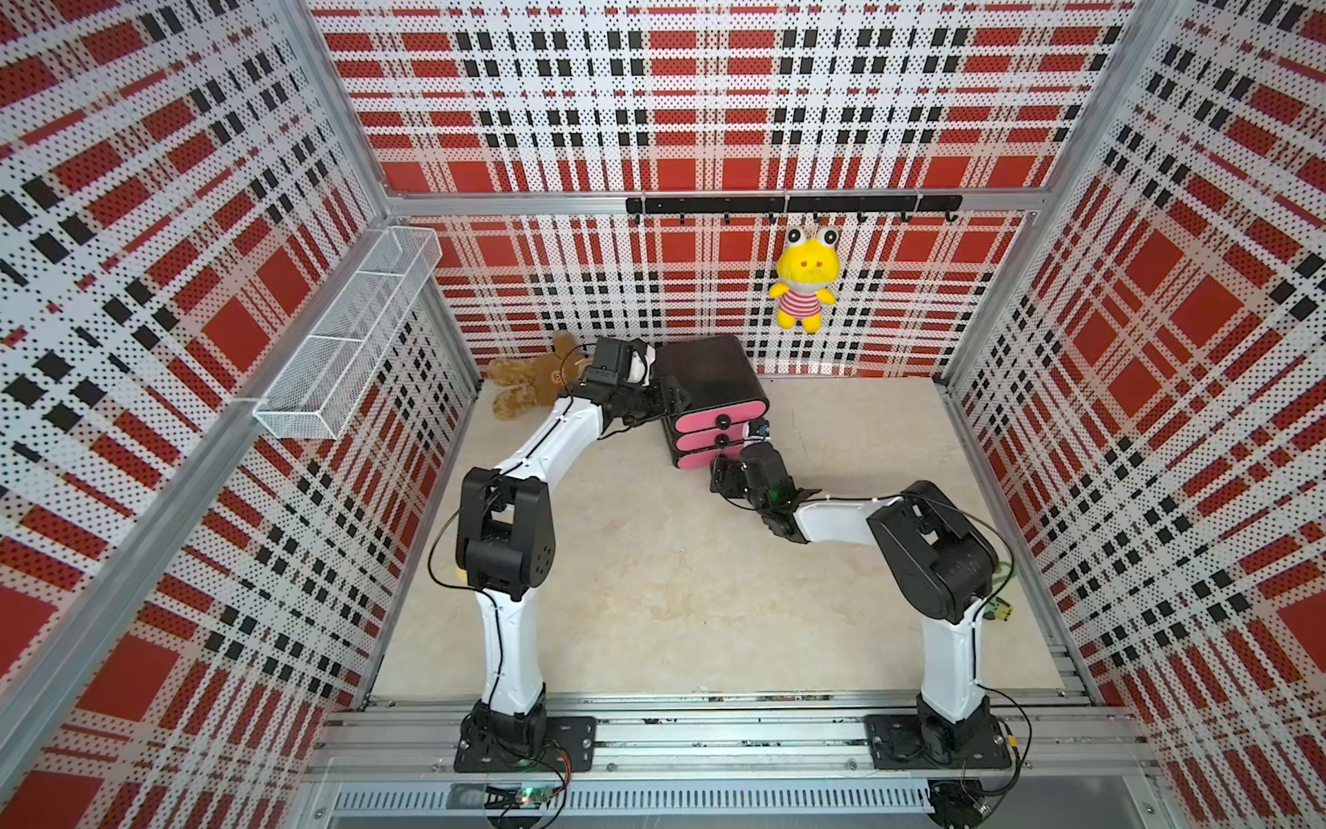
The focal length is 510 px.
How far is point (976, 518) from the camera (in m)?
0.536
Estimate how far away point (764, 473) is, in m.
0.782
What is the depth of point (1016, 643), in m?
0.850
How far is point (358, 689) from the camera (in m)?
0.845
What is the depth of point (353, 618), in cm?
84.0
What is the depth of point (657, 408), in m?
0.864
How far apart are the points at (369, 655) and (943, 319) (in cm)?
133.5
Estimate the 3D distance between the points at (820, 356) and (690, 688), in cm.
81.4
